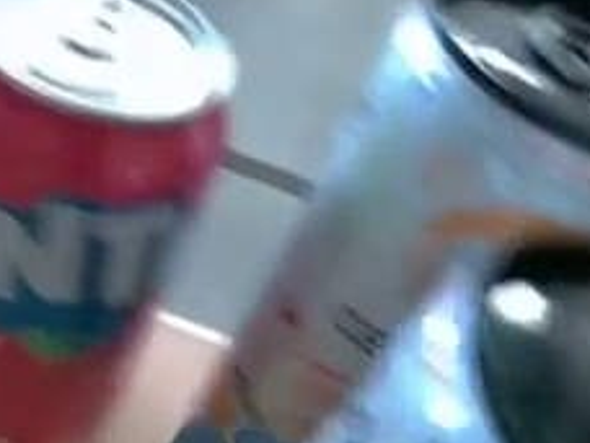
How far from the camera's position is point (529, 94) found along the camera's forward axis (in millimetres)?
145

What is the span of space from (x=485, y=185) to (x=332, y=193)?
0.034 metres

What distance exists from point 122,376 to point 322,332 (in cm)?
6.4

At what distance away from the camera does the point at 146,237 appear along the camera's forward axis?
16.9cm

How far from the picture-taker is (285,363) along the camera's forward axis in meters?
0.188

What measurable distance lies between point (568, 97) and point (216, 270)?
148.5 cm

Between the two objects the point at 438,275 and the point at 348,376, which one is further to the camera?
the point at 348,376

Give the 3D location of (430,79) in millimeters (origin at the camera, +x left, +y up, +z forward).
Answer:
(-21, 23, 146)

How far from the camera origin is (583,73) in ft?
0.521

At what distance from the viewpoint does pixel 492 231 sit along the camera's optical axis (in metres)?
0.147

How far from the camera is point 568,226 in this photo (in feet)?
0.475

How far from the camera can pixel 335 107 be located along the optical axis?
7.229 ft

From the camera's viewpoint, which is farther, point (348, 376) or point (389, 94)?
point (348, 376)

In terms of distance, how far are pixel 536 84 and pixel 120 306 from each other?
0.306 feet

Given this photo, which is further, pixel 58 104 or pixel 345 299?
pixel 345 299

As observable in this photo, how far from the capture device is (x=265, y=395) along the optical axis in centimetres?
19.7

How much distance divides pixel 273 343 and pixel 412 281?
44mm

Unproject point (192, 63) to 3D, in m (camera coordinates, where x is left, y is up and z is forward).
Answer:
(0.021, 0.031, 0.172)

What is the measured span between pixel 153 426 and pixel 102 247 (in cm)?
10.5

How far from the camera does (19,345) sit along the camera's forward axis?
7.17 inches

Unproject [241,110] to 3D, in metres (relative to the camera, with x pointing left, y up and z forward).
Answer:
(0.133, 0.260, 2.043)
